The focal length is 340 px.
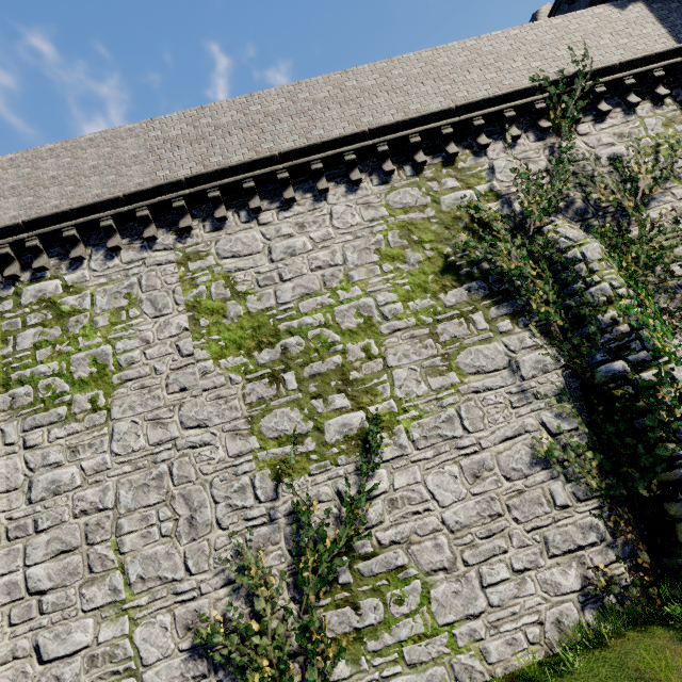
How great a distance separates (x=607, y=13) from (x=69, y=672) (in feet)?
74.4

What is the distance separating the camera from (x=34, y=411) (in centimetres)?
824

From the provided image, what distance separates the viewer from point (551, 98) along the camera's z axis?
10312 mm

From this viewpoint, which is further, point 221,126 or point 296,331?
point 221,126

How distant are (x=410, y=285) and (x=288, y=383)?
408 centimetres

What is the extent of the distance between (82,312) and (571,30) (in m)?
17.0

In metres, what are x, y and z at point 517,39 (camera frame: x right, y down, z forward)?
(5.59, -9.55, 10.81)

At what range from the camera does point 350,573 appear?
23.5 feet

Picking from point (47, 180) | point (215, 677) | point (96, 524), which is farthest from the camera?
point (47, 180)

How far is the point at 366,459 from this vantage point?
7.80m

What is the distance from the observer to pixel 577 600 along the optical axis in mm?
6969

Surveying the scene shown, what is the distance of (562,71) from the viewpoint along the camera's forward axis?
33.4ft

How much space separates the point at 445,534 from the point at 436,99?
11.7 metres

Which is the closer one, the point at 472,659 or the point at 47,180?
the point at 472,659

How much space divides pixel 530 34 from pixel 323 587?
16.6m

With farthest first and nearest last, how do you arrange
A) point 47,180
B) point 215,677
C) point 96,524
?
point 47,180 > point 96,524 > point 215,677

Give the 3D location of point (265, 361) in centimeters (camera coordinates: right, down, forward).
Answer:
(-187, 52, 850)

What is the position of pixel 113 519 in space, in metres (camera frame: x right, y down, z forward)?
(-5.03, 3.95, 7.54)

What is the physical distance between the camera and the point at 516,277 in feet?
29.6

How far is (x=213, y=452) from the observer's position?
791 centimetres

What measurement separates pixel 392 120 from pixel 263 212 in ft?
15.1

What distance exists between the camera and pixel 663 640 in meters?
6.13

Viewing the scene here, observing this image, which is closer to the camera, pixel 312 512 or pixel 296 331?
pixel 312 512
